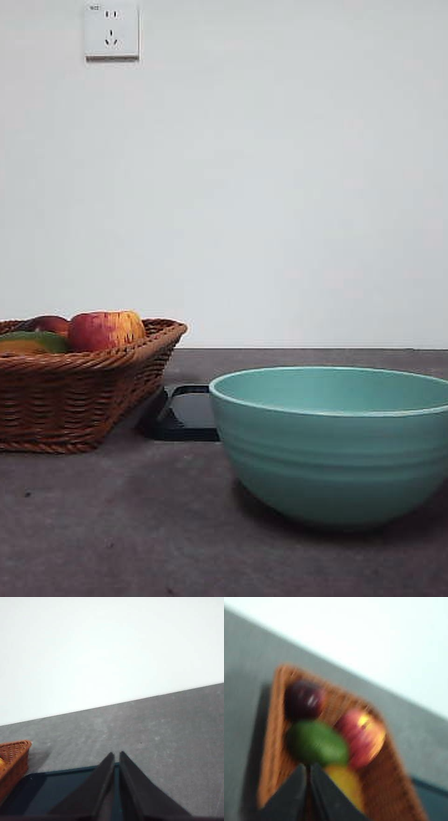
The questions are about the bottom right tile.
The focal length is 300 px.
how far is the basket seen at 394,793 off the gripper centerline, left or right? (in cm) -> 10.4 cm to the right
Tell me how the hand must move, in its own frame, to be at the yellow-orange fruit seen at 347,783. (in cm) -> 4.0 cm to the right, 12.4 cm down and 16.4 cm forward
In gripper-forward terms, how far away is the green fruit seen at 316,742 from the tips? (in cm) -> approx. 21.1 cm
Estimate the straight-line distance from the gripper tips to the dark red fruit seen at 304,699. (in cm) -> approx. 30.0 cm
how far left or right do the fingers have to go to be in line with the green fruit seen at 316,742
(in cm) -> 0.8 cm to the right
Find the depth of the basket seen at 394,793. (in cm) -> approx. 37.6 cm
